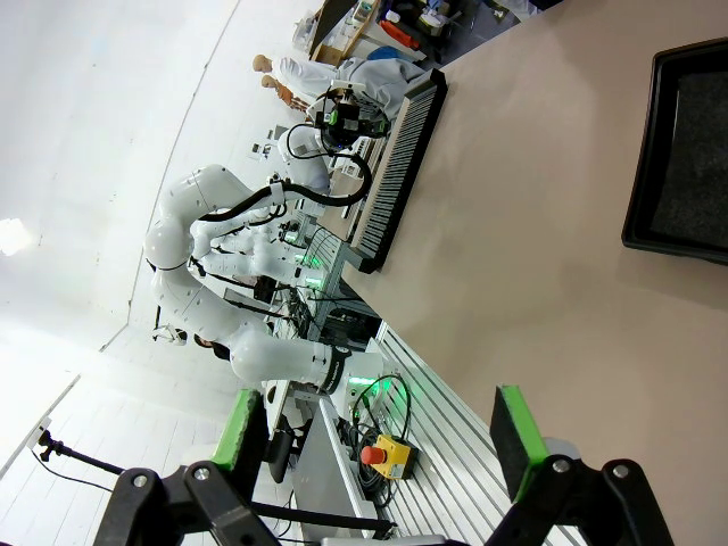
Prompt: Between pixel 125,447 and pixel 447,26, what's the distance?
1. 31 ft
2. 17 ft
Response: 2

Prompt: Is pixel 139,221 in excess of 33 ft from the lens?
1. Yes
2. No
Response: 2

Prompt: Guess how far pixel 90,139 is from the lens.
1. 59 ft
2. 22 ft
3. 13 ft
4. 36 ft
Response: 3

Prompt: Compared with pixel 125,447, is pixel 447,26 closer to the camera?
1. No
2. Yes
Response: 1

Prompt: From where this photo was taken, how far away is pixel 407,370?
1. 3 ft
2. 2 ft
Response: 1

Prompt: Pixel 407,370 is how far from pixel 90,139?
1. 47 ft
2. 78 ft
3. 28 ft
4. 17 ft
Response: 4

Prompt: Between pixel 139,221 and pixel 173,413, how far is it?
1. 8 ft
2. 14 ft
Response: 1

